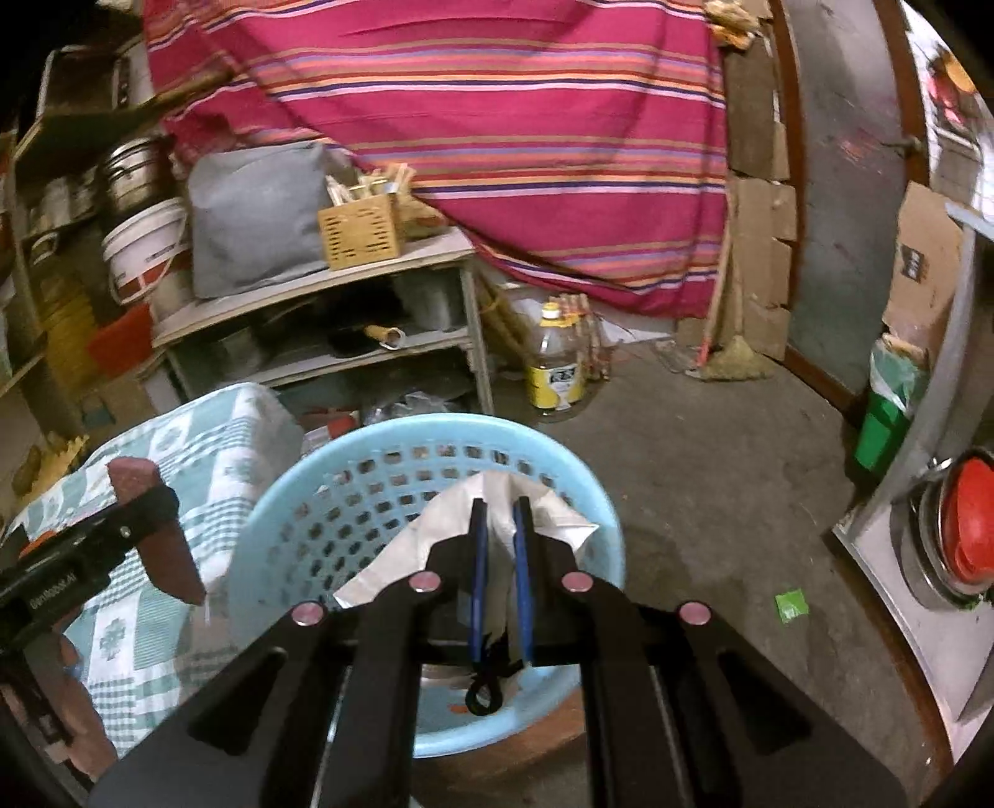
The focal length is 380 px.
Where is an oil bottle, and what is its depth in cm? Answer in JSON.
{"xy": [557, 368], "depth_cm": 102.6}
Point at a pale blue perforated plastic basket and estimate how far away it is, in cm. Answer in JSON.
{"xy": [336, 509], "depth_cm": 29.8}
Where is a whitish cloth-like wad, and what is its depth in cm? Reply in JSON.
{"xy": [446, 514], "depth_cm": 14.2}
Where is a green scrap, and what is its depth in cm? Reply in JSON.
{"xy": [792, 604], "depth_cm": 53.3}
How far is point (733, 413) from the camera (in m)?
1.049
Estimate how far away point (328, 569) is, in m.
0.289
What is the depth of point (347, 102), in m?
0.704
